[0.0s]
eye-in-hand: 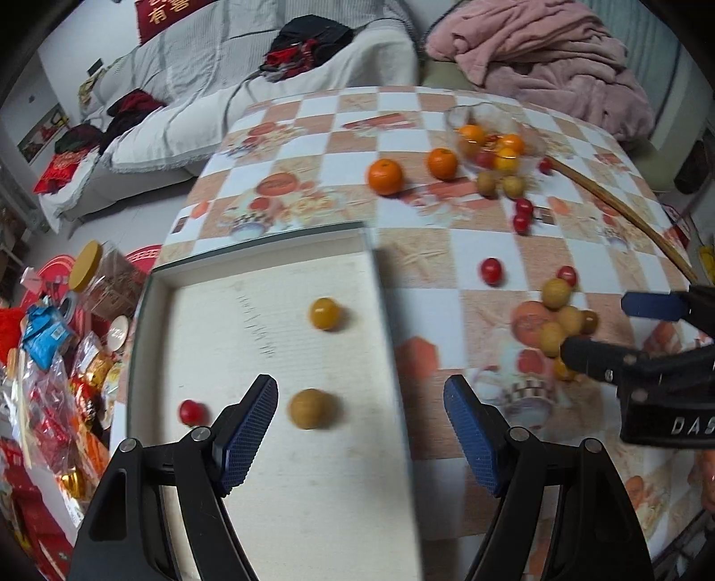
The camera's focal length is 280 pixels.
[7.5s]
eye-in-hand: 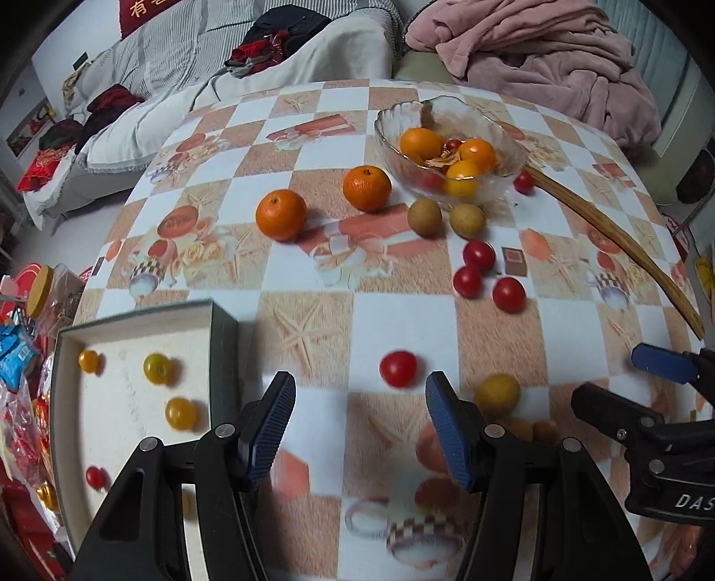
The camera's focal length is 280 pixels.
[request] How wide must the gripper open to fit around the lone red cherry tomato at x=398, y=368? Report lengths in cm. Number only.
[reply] 2.0
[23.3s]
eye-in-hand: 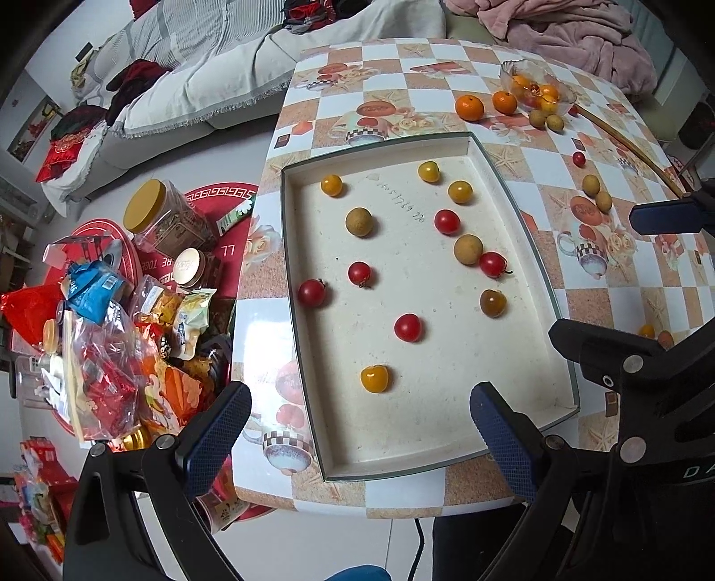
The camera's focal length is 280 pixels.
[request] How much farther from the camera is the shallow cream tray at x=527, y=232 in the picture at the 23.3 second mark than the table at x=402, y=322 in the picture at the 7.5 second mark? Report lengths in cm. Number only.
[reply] 3.0
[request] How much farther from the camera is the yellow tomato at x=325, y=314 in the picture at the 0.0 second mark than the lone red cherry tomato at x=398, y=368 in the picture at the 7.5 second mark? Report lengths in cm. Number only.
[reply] 4.5
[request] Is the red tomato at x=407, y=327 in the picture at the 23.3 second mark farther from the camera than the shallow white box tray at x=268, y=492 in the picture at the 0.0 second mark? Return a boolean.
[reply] True
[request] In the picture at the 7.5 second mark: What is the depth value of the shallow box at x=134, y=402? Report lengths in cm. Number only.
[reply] 14.6
